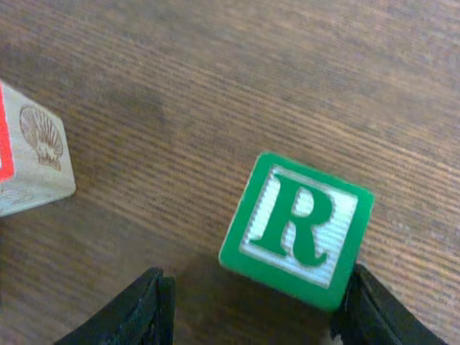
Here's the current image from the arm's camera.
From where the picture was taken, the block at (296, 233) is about 7.9 cm away.
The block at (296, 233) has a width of 3.2 cm.
